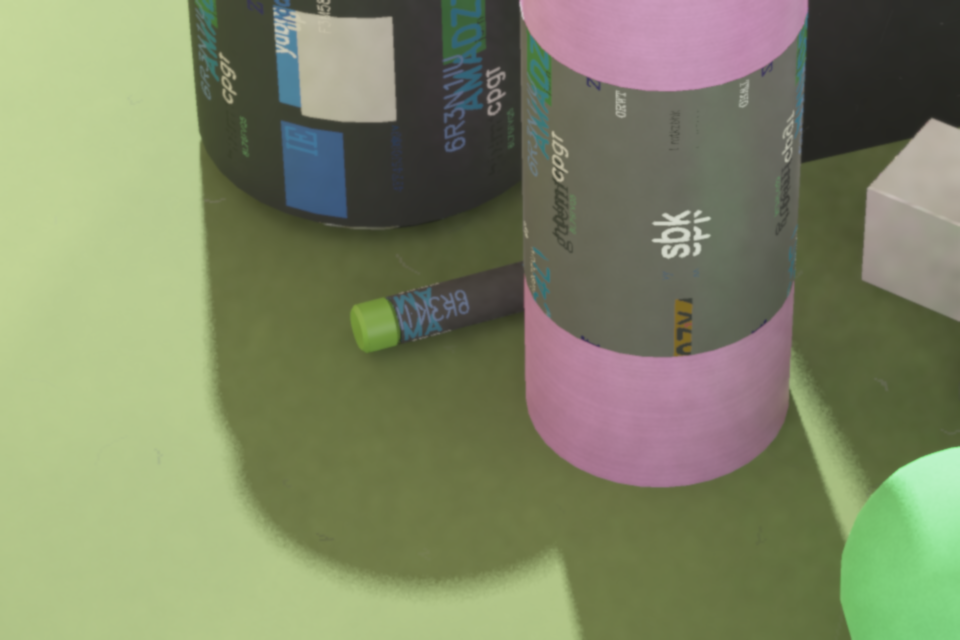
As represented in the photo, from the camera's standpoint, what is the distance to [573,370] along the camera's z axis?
90.3cm

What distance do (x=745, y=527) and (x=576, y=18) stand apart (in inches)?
5.34

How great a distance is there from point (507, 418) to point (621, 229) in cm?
8.3

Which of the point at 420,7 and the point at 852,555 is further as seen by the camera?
the point at 420,7

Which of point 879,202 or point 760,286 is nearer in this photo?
point 760,286

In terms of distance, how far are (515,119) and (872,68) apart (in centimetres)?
8.7

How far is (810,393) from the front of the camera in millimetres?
938

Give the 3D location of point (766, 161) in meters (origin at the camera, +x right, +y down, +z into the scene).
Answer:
(0.060, -0.033, 0.863)

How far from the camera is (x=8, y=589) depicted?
898 millimetres

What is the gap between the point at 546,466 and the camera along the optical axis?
3.027ft

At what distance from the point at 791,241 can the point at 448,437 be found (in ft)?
0.309

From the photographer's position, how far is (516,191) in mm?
991

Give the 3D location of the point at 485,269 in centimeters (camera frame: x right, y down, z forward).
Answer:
(0.1, -1.2, 97.1)

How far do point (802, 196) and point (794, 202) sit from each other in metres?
0.102

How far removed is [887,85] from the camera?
988 millimetres

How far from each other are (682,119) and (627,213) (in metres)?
0.029

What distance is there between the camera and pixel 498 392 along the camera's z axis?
940 mm

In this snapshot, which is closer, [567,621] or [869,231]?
[567,621]

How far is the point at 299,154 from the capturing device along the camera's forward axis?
962 mm

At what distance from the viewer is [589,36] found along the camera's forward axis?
2.740 ft

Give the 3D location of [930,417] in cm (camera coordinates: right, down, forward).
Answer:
(10.2, 2.2, 93.2)
